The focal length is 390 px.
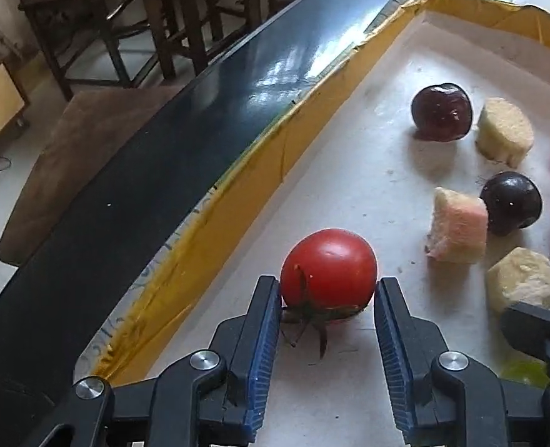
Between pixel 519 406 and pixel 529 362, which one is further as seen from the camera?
pixel 529 362

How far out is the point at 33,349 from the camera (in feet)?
0.439

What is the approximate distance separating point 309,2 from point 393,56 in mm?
98

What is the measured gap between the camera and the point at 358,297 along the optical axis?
0.366ft

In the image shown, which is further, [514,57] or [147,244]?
[514,57]

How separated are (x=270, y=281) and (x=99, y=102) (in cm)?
65.9

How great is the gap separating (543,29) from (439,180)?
13.1 cm

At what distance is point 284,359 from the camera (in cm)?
12.7

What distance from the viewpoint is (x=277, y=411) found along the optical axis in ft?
0.387

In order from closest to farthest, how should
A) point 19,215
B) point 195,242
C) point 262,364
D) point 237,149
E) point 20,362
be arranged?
point 262,364 → point 195,242 → point 20,362 → point 237,149 → point 19,215

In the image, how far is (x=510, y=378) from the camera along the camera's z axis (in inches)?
4.45

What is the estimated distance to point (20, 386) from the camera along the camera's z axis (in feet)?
0.411

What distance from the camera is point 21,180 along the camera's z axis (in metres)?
1.191

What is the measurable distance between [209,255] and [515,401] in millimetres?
94

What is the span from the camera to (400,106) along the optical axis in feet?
0.588

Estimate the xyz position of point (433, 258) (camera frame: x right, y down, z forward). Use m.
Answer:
(0.062, 0.014, 0.141)

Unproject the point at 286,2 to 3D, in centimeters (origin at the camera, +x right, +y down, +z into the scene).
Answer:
(2.4, -87.8, 135.7)

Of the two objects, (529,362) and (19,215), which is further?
(19,215)

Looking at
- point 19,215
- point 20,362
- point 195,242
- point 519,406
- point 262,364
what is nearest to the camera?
point 519,406

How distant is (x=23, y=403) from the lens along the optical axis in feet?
0.397

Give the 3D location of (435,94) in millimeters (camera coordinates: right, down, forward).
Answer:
(70, -57, 153)

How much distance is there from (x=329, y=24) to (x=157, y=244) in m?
0.182

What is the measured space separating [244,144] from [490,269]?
122mm
